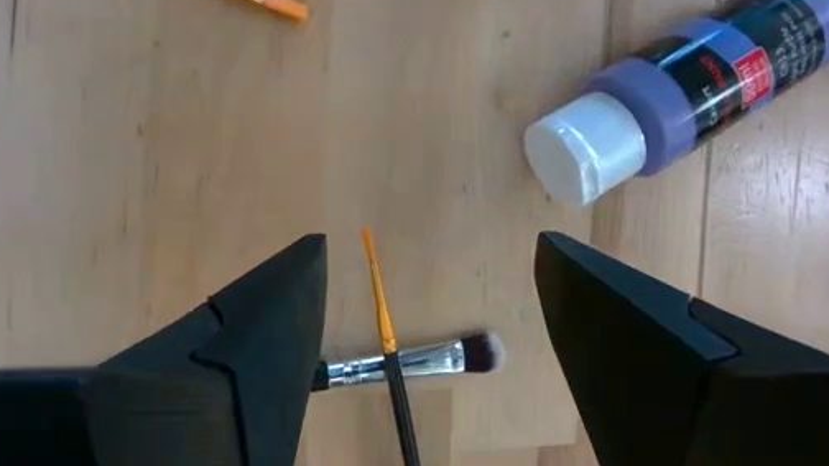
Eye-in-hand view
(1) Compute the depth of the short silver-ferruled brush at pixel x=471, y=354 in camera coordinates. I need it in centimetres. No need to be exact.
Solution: Approximately 16 cm.
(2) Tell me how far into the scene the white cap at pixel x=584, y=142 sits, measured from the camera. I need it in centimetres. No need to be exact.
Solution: That's 14 cm.
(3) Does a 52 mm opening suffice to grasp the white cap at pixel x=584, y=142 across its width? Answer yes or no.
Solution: yes
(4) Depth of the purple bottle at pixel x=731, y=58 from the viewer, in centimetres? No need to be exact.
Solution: I'd estimate 14 cm.
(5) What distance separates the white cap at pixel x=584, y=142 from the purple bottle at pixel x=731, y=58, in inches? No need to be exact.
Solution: About 2 in apart.
